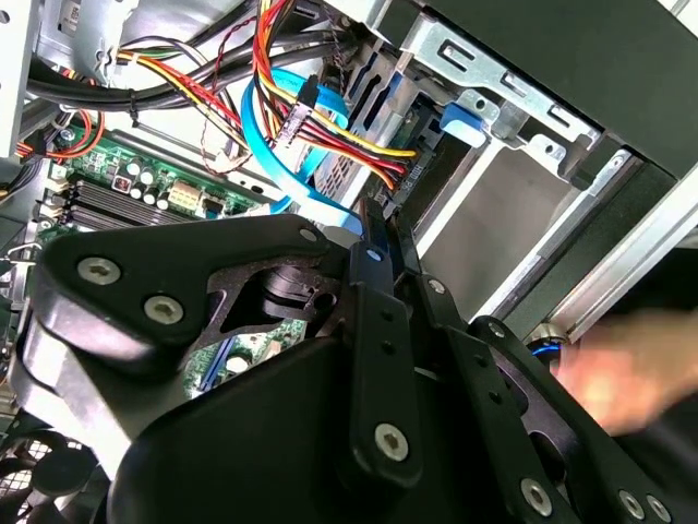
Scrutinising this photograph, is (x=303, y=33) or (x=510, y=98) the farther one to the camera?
(x=303, y=33)

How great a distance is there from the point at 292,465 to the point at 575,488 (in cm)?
6.2

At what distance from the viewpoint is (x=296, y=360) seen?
0.08 metres

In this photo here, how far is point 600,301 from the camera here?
44.4cm

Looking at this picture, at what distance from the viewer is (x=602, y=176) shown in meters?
0.17

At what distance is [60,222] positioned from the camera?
0.961 ft

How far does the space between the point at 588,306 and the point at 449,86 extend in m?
0.37

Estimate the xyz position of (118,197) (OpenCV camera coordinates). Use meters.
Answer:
(-0.159, -0.044, 0.297)

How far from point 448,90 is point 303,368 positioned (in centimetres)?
12.5

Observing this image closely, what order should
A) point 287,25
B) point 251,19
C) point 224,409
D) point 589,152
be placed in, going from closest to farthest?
point 224,409 < point 589,152 < point 287,25 < point 251,19

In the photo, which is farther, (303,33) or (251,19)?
(251,19)

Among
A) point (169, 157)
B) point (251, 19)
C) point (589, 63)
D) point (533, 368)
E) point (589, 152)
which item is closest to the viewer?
point (533, 368)

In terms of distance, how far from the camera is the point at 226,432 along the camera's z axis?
6.3 centimetres

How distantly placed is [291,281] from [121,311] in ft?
0.16

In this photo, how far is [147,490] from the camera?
0.05 m

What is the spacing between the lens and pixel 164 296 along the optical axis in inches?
2.88

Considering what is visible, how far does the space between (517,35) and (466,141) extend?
0.04 meters

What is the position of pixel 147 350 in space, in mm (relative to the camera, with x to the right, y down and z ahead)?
(-30, 14, 65)

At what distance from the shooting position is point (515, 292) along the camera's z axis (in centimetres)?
19.4

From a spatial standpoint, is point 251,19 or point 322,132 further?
point 251,19

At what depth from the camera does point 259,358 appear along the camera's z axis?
16.17 inches

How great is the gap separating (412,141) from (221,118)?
114 millimetres

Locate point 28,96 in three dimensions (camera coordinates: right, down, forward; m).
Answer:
(-0.170, -0.087, 0.227)
